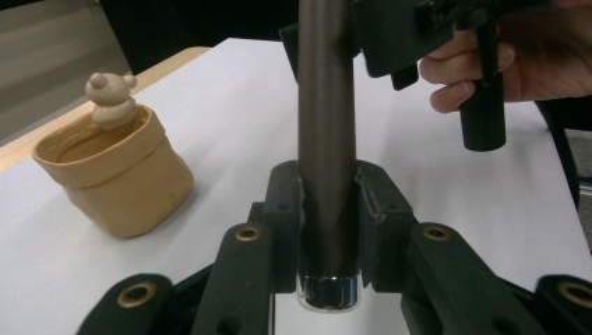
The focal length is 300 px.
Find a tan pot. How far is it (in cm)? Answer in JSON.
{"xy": [122, 173], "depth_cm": 19.8}
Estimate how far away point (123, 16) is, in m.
1.17
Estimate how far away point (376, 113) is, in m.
0.34
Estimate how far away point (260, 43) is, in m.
0.54
